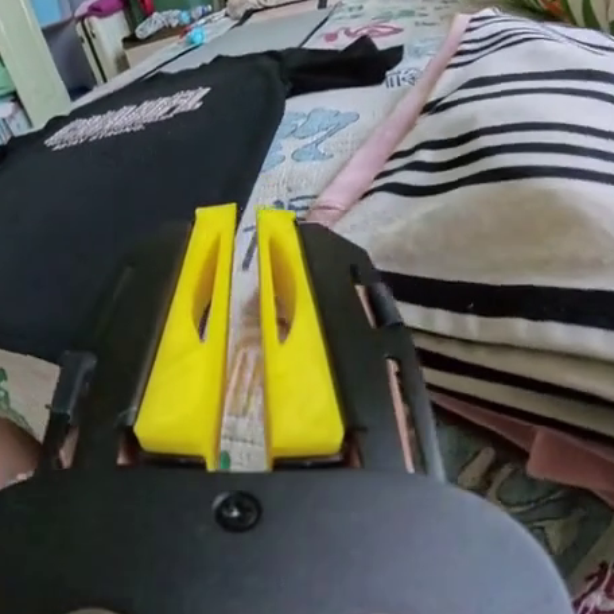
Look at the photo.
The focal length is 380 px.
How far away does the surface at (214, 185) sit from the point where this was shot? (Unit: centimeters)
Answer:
48.4 centimeters
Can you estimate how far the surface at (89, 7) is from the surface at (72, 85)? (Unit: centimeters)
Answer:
132.0 centimeters
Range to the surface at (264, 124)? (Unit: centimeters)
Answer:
59.7 centimeters
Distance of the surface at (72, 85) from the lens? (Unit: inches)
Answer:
129.8 inches
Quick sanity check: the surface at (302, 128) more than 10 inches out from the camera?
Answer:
Yes
